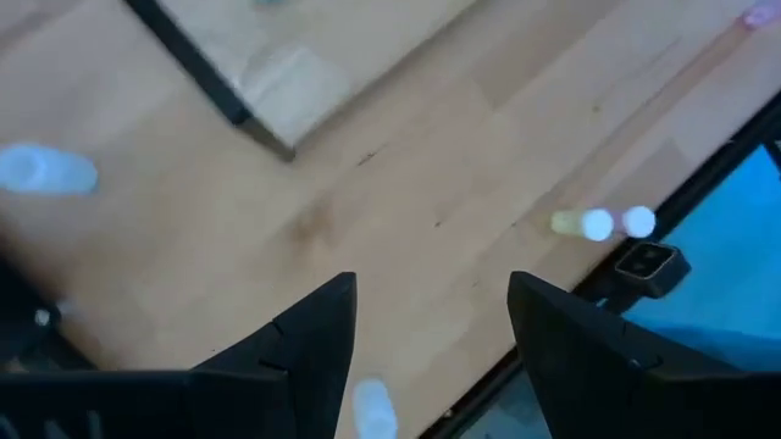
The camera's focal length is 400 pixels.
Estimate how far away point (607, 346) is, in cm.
6.3
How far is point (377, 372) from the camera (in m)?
0.370
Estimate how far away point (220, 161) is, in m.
0.335
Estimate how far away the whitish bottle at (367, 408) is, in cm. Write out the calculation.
Actual span: about 3.5 cm
Endpoints: (353, 408), (393, 408)
Span in the image = 393 - 353 = 40 px
Distance = focal length * actual span / span in the image = 400 * 3.5 / 40 = 35.0 cm
